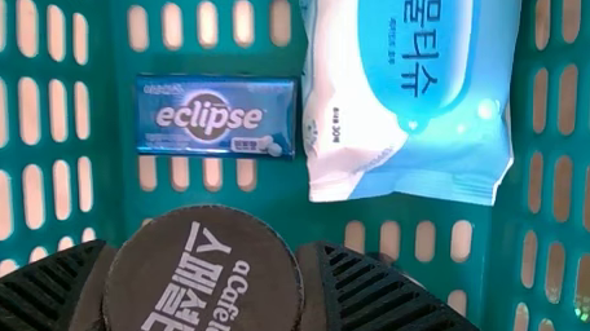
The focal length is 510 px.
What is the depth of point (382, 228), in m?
0.260
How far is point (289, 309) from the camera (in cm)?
9.7
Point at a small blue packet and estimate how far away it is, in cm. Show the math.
Pixel: (189, 115)
Edges: (137, 114), (296, 118)
Size in the image = √((296 − 137)² + (118 − 114)²) = 159 px
True size ≈ 7.5 cm
Depth = focal length × true size / size in the image = 510 × 7.5 / 159 = 24.1 cm
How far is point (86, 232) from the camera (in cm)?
23.9
